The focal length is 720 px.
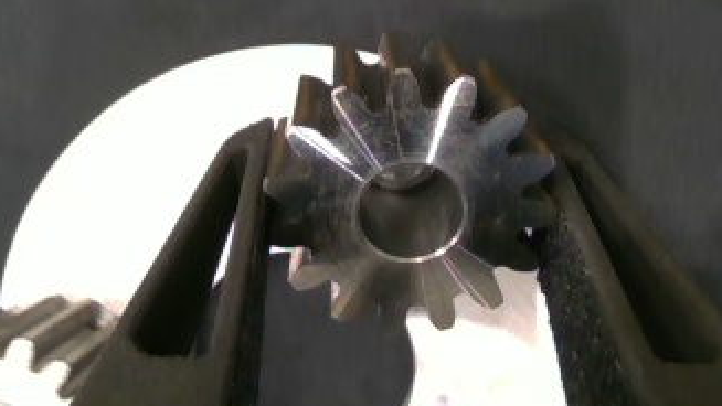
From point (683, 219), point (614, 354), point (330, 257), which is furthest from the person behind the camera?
point (683, 219)

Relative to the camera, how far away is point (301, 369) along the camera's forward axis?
0.534ft

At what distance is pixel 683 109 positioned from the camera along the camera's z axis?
0.151 metres

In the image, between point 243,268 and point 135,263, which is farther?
point 135,263

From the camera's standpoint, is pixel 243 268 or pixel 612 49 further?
pixel 612 49

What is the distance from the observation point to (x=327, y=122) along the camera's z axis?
0.337ft

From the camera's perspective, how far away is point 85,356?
0.137m

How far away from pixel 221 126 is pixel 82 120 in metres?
0.034

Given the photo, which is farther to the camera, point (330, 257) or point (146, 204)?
point (146, 204)

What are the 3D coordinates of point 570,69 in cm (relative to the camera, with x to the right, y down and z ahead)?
(4.4, -2.8, 15.1)

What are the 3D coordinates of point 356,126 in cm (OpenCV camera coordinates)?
(-0.1, -1.1, 10.0)

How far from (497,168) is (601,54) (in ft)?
0.205

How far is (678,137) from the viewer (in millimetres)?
152

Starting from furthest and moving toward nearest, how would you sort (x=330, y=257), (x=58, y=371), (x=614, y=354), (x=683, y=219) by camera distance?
(x=683, y=219), (x=58, y=371), (x=330, y=257), (x=614, y=354)

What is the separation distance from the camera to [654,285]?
0.091 m

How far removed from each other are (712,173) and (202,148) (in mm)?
108

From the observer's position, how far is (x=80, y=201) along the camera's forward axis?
157 millimetres

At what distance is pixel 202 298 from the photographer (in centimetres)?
9.3

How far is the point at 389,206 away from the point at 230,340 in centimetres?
3.8

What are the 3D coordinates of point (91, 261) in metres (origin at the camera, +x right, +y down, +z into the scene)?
(-0.060, 0.013, 0.158)

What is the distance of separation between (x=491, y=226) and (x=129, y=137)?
0.087m

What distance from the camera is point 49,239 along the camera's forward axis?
158 millimetres

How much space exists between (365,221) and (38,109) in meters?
0.094
